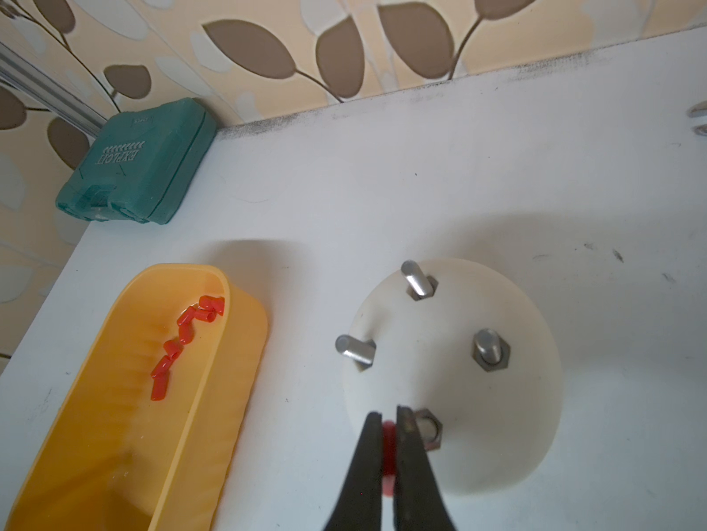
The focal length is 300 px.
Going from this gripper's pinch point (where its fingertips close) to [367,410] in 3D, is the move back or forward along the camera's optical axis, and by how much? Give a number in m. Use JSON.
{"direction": "forward", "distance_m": 0.040}

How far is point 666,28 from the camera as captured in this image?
256mm

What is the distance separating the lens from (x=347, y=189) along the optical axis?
0.348 m

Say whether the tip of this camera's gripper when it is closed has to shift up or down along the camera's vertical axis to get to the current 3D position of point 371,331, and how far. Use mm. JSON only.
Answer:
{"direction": "up", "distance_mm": 20}

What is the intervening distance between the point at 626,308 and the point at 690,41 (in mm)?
250

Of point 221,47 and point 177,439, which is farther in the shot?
point 221,47

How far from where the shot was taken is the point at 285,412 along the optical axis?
0.275m

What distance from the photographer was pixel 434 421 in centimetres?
11.5

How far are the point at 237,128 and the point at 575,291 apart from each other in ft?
1.707

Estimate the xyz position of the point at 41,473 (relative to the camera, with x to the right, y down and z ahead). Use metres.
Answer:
(-0.272, 0.170, 0.297)

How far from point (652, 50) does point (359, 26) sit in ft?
0.975

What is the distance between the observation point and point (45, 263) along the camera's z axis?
0.602 m

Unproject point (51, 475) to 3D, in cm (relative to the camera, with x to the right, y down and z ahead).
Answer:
(-26.8, 17.6, 30.2)

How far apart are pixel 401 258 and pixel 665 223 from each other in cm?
20.2

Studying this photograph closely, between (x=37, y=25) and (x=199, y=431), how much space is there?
0.589 m

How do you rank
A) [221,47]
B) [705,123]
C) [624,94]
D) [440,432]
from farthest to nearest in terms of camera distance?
1. [221,47]
2. [624,94]
3. [705,123]
4. [440,432]

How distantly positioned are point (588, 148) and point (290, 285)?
0.309 meters

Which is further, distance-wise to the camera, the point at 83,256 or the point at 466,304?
the point at 83,256

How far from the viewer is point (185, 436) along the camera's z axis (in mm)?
240

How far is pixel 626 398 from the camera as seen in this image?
0.171m

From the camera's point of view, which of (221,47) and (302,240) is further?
(221,47)

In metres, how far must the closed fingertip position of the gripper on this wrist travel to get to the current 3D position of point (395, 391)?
0.033

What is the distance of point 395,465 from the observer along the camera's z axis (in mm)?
76

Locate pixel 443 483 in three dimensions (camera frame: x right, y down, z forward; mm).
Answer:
(36, 79, 114)

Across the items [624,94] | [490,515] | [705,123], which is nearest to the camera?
[490,515]

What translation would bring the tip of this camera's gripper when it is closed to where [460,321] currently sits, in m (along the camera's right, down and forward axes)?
(0.036, -0.026, 0.031)

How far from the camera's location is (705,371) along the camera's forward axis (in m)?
0.158
